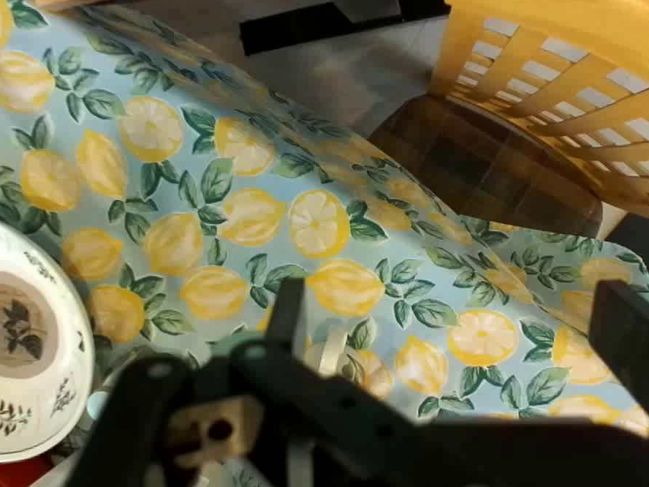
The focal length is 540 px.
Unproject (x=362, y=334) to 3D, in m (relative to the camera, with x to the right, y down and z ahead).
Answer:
(0.046, 0.109, 0.639)

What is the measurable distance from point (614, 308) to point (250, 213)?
515mm

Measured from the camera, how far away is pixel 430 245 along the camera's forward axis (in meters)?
0.611

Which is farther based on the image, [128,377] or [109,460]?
[128,377]

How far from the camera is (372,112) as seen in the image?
4.424 feet

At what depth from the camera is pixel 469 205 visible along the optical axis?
87.5 centimetres

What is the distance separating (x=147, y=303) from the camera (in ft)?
2.243

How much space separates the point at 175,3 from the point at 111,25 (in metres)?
0.724

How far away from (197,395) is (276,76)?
133.4cm

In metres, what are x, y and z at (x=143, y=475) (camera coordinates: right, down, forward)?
(-0.028, 0.036, 0.084)

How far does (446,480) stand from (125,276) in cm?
66.1

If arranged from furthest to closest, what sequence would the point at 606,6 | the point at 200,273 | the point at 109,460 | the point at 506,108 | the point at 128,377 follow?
1. the point at 506,108
2. the point at 200,273
3. the point at 606,6
4. the point at 128,377
5. the point at 109,460

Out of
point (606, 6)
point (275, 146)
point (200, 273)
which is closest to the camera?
point (606, 6)

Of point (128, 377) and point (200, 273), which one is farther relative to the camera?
point (200, 273)

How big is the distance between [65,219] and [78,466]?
65.2cm

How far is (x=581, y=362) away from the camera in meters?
0.600

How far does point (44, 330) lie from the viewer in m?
0.706

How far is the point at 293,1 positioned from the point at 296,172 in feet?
2.763

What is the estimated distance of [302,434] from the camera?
0.302 feet

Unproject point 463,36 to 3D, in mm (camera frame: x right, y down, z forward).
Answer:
(132, -196, 498)

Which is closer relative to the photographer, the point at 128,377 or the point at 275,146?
the point at 128,377

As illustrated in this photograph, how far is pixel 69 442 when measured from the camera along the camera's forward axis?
2.454 feet

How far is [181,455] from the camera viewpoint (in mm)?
112
